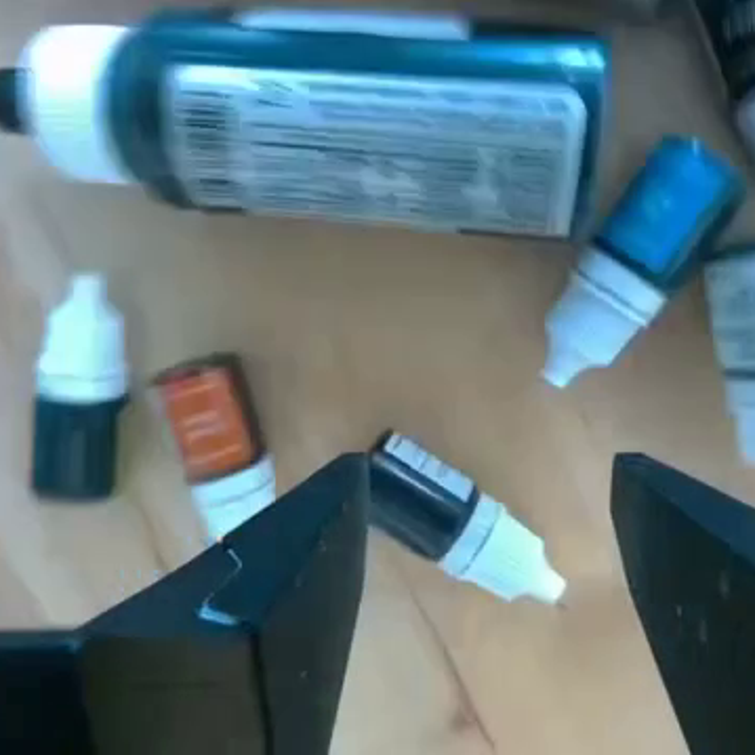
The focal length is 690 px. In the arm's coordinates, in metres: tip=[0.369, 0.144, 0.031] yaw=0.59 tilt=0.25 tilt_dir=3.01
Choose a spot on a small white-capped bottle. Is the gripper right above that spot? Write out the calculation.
Small white-capped bottle: pixel (436, 514)
Spot straight below the gripper: (525, 430)
Offset right in the picture ~ -0.016 m
Offset up in the picture ~ -0.015 m
Picture right, in the arm's axes = (cos(yaw), sin(yaw)) = (cos(0.59), sin(0.59)) = (0.831, 0.556)
Picture up, in the arm's axes = (-sin(yaw), cos(yaw)) = (-0.556, 0.831)
Move = offset right * picture right + offset up * picture up = -0.016 * (0.831, 0.556) + (-0.015) * (-0.556, 0.831) = (-0.005, -0.021) m
New position = tip + move = (0.369, 0.144) + (-0.005, -0.021) = (0.364, 0.123) m
Distance to move = sqrt((-0.005)**2 + (-0.021)**2) = 0.022 m
Lined up (within 0.02 m)? 0.022 >= 0.02, so no
